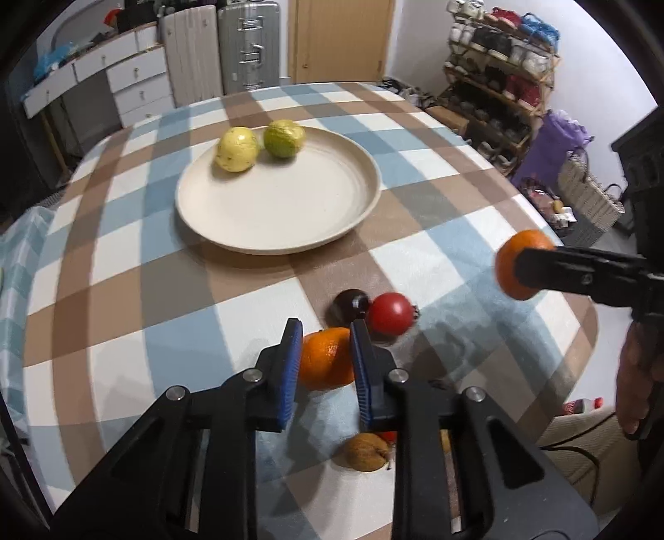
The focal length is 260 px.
Prompt: how far apart the surface at (322,166) and the surface at (500,257)
Answer in cm. No need to be exact.
Response: Approximately 24 cm

Prompt: In this photo, does the surface at (208,230) lie less than 40 cm from the point the shot was taken from? Yes or no?
Response: Yes

Prompt: From where the camera stands, is the surface at (258,73) or the surface at (322,166) closer?
Response: The surface at (322,166)

